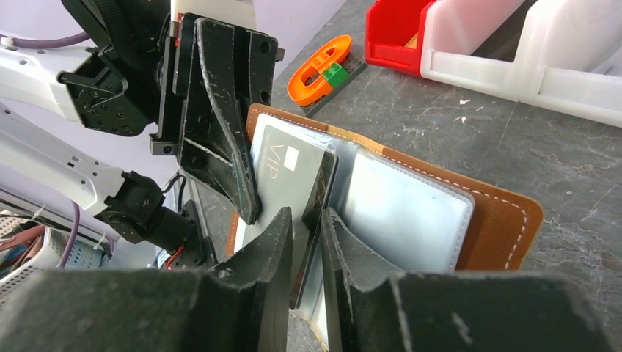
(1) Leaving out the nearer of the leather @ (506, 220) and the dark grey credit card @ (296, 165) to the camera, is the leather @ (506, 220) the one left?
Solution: no
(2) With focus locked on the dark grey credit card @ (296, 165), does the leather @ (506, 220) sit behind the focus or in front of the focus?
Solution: in front of the focus
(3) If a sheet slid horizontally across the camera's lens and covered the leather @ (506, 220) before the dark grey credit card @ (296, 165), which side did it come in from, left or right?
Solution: right
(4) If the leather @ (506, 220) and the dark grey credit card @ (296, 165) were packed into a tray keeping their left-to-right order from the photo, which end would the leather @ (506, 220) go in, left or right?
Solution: right
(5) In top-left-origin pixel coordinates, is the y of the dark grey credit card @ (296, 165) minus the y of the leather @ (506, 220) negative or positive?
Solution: negative
